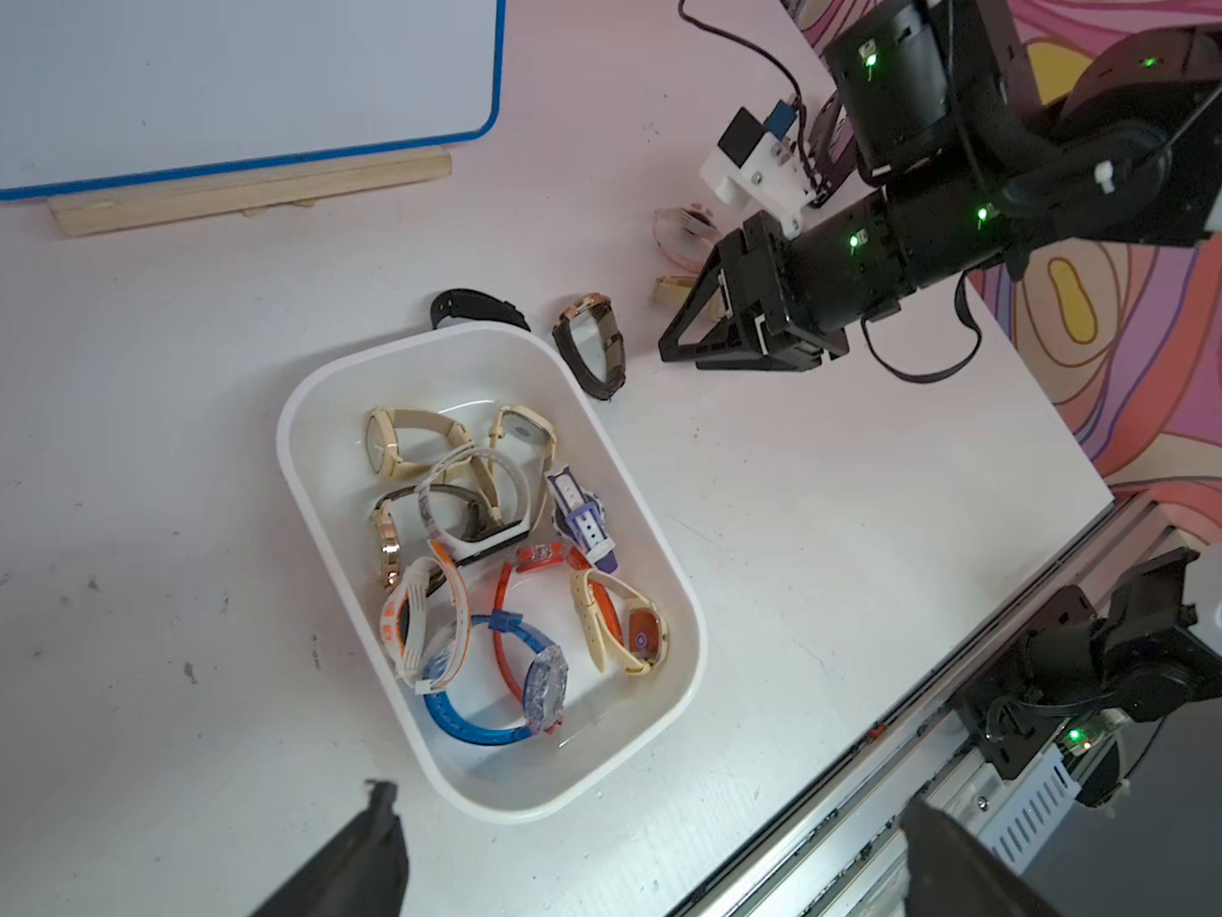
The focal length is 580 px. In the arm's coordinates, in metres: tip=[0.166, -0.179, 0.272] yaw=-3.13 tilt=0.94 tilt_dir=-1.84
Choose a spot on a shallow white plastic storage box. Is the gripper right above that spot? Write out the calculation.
Shallow white plastic storage box: pixel (533, 798)
Spot straight below the gripper: (493, 809)
Error right in the picture ≈ 0.019 m
Error up in the picture ≈ 0.004 m
Picture right, in the arm's axes = (cos(yaw), sin(yaw)) = (cos(-3.13), sin(-3.13)) = (-1.000, -0.012)
Picture up, in the arm's axes = (-sin(yaw), cos(yaw)) = (0.012, -1.000)
Move = error right × picture right + error up × picture up = 0.019 × (-1.000, -0.012) + 0.004 × (0.012, -1.000) = (-0.019, -0.004) m
New position = tip + move = (0.166, -0.179) + (-0.019, -0.004) = (0.147, -0.183) m
Length of the move = √((-0.019)² + (-0.004)²) = 0.019 m
Lined up (within 0.02 m)? 0.019 < 0.02, so yes
